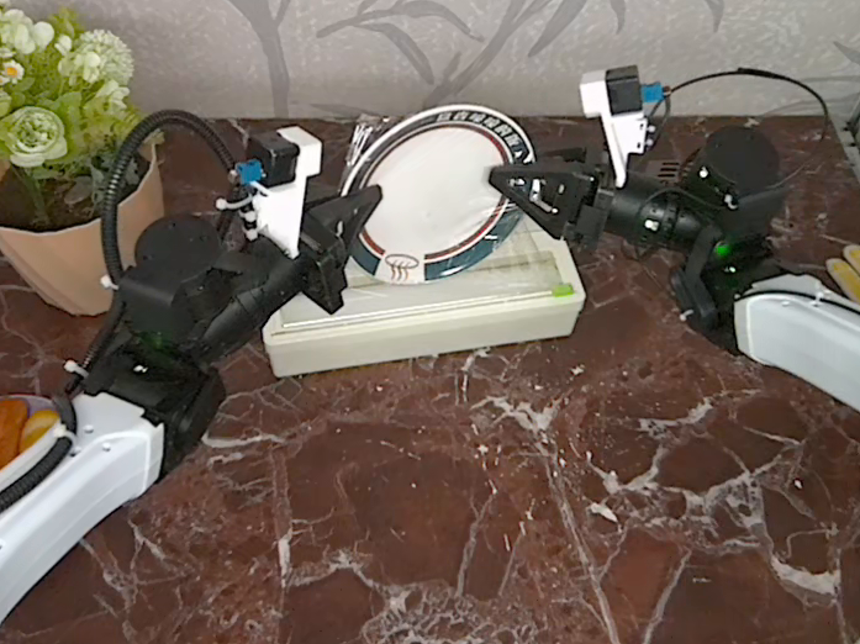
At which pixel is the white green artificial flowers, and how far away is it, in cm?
(36, 93), 86.9 cm
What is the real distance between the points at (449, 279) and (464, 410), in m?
0.213
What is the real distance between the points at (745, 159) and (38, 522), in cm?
53.8
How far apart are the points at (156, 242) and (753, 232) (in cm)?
44.7
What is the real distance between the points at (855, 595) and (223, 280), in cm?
67.6
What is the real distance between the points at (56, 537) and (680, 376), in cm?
69.4
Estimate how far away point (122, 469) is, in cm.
56.5
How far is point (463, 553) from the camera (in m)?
0.868
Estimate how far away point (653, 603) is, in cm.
84.2
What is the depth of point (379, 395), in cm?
97.5
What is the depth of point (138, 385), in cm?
61.7
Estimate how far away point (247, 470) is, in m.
0.923
